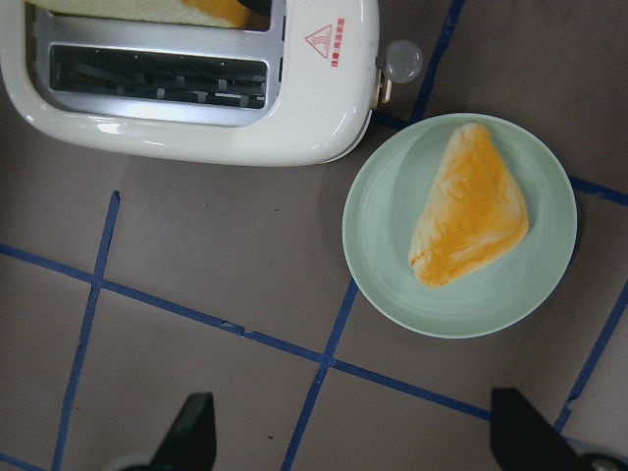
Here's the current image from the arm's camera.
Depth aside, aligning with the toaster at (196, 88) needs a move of 8.8 cm left and 13.9 cm up.
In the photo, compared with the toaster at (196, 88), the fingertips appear lower.
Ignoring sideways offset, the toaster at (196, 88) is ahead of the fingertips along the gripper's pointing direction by 14.1 cm.
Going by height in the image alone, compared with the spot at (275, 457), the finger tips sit higher.
